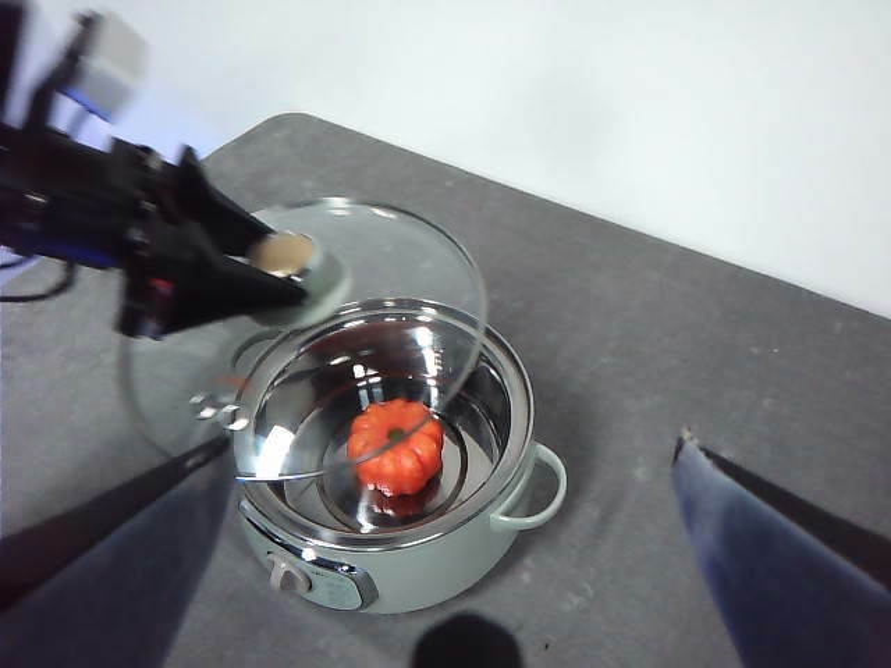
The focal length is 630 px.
Q1. What translation, sideways and vertical only, points the jaws at the orange pumpkin at pixel (400, 469) in meters?
A1. left by 0.045 and down by 0.217

Q2. If I'm looking through this camera, how far away is the orange pumpkin at pixel (400, 469) in meters? Leave out the unit.
A2. 0.510

Q3. Relative to the gripper, how far over to the left or right is the lid at pixel (237, 376) in meters?
A3. left by 0.181

Q4. Is the lid at pixel (237, 376) still farther away than 0.5 m along the line the tool tip is pointing? Return a boolean.
A4. False

